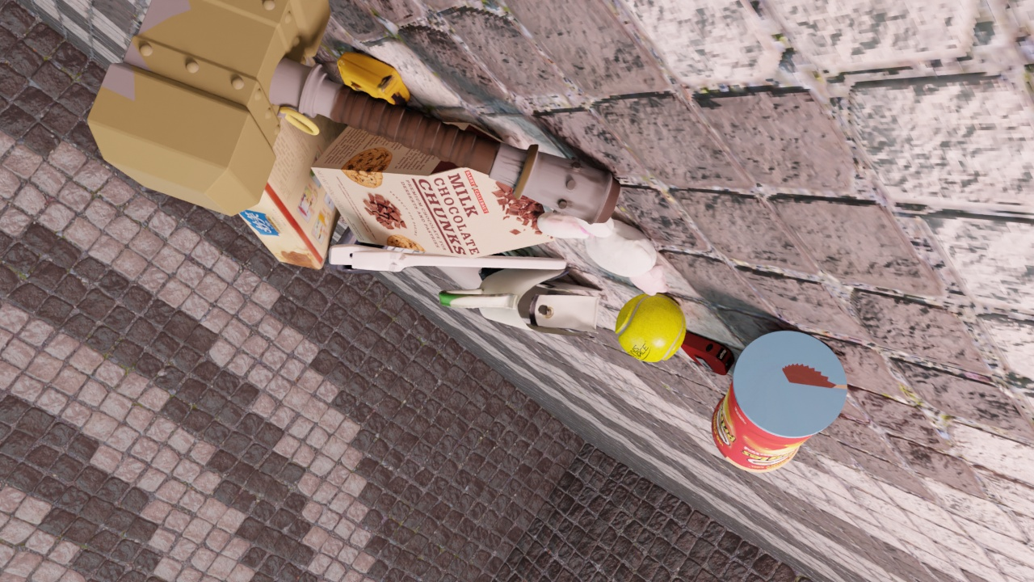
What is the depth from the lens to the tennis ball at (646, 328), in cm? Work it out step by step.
Edge pixels: (615, 328), (686, 328)
Physical size parallel to the image plane ≈ 6.8 cm
Apparent size = 686 - 615 = 71 px
Focal length ≈ 740 px
Distance from the camera = focal length × physical size / apparent size = 740 × 6.8 / 71 = 70.9 cm
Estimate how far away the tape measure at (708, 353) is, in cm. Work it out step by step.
Edge pixels: (684, 337), (732, 366)
Physical size parallel to the image plane ≈ 5.7 cm
Apparent size = √((732 - 684)² + (366 - 337)²) = 56 px
Distance from the camera = focal length × physical size / apparent size = 740 × 5.7 / 56 = 75.3 cm
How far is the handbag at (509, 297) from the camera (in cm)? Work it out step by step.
Edge pixels: (439, 293), (598, 311)
Physical size parallel to the image plane ≈ 18.6 cm
Apparent size = √((598 - 439)² + (311 - 293)²) = 160 px
Distance from the camera = focal length × physical size / apparent size = 740 × 18.6 / 160 = 86.0 cm
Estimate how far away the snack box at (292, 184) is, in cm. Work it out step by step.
Edge pixels: (322, 72), (277, 259)
Physical size parallel to the image plane ≈ 19.8 cm
Apparent size = √((322 - 277)² + (259 - 72)²) = 192 px
Distance from the camera = focal length × physical size / apparent size = 740 × 19.8 / 192 = 76.3 cm
